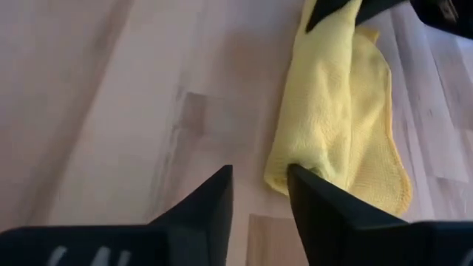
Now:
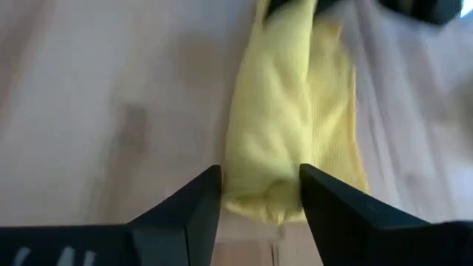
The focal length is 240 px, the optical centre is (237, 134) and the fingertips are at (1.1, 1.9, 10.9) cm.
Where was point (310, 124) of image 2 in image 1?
[350, 122]
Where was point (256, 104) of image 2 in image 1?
[303, 101]
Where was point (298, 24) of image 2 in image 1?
[341, 31]
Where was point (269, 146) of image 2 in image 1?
[310, 138]
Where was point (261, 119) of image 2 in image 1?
[307, 114]
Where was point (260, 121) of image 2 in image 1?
[306, 116]
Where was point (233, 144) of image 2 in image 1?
[281, 134]
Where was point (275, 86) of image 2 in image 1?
[319, 85]
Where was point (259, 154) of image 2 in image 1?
[301, 143]
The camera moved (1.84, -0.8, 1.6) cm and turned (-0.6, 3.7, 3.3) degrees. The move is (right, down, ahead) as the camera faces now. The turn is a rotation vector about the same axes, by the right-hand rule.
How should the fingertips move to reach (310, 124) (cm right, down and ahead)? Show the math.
Same point in image 1: (350, 122)
Lens distortion: small
With the camera's turn undone = (350, 122) rotated by (0.6, -3.7, -3.3) degrees = (331, 114)
Parallax in x = 331 - 310 = 21 px
Pixels from centre = 331 - 237 = 94 px
Depth = (focal length · move right - pixels from centre · move ahead) / parallax = (240 · 1.84 - 94 · 1.6) / 21 = (441.6 - 150.4) / 21 = 291.2 / 21 = 13.9 cm
Right of the camera = (x - centre x) · depth / focal length = (310 - 237) · 13.9 / 240 = 4.2 cm
Down from the camera = (y - centre y) · depth / focal length = (124 - 134) · 13.9 / 240 = -0.6 cm
Offset = (right, down, depth) - fingertips = (4.2, -0.6, 13.9) - (1.1, 1.9, 10.9) = (3.1, -2.5, 3.0) cm
Between the fingers? no
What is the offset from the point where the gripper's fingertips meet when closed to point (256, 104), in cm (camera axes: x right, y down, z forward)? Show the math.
Same point in image 1: (303, 101)
Lens distortion: small
With the camera's turn undone = (303, 101) rotated by (0.6, -3.7, -3.3) degrees = (285, 96)
Parallax in x = 285 - 256 = 29 px
Pixels from centre = 285 - 237 = 48 px
Depth = (focal length · move right - pixels from centre · move ahead) / parallax = (240 · 1.84 - 48 · 1.6) / 29 = (441.6 - 76.8) / 29 = 364.8 / 29 = 12.6 cm
Right of the camera = (x - centre x) · depth / focal length = (256 - 237) · 12.6 / 240 = 1.0 cm
Down from the camera = (y - centre y) · depth / focal length = (104 - 134) · 12.6 / 240 = -1.6 cm
Offset = (right, down, depth) - fingertips = (1.0, -1.6, 12.6) - (1.1, 1.9, 10.9) = (-0.1, -3.5, 1.7) cm
Between the fingers? no
